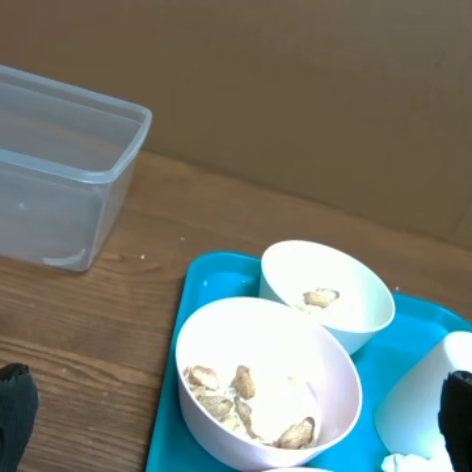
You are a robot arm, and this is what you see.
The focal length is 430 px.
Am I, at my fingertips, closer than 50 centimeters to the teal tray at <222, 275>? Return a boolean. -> True
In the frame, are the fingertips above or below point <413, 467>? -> Above
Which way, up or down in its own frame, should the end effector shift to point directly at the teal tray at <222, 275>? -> Down
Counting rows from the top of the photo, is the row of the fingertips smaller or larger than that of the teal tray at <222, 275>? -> Larger
